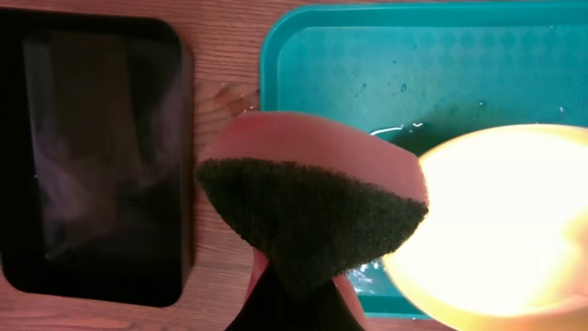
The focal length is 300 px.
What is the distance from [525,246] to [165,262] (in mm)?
355

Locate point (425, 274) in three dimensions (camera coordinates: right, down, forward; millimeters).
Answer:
(118, 97, 267)

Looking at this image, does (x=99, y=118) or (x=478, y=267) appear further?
(x=99, y=118)

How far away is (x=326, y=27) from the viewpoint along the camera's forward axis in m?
0.271

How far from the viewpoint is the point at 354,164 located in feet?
0.226

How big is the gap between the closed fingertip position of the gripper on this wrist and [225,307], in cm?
28.8

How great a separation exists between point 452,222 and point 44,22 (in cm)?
40.8

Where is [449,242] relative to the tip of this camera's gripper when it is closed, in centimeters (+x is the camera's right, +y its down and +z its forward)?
(13.8, 3.4, 16.8)

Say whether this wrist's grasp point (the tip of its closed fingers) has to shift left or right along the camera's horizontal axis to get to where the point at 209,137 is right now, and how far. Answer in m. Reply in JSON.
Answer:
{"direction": "left", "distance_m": 0.085}

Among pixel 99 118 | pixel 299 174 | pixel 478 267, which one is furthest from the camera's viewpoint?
pixel 99 118

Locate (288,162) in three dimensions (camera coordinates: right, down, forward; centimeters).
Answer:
(-0.2, -0.1, 6.6)

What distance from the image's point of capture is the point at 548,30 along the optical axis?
26.0 centimetres

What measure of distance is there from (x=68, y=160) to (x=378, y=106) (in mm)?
325

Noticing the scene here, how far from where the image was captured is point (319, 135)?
7.4 centimetres

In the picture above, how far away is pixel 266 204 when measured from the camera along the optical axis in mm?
69

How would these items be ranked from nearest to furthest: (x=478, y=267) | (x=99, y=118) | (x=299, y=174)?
(x=299, y=174), (x=478, y=267), (x=99, y=118)

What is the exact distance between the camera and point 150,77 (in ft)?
0.951

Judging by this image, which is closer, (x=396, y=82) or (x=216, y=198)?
(x=216, y=198)

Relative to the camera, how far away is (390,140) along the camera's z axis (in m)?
0.287

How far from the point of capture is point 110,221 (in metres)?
0.324

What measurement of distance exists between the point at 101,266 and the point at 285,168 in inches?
14.42

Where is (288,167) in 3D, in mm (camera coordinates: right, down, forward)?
(-1, 0, 65)

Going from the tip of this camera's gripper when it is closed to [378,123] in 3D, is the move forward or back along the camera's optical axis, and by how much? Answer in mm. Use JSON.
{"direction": "forward", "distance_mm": 190}

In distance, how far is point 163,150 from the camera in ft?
0.997

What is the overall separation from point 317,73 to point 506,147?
171 mm

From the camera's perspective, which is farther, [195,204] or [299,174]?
[195,204]
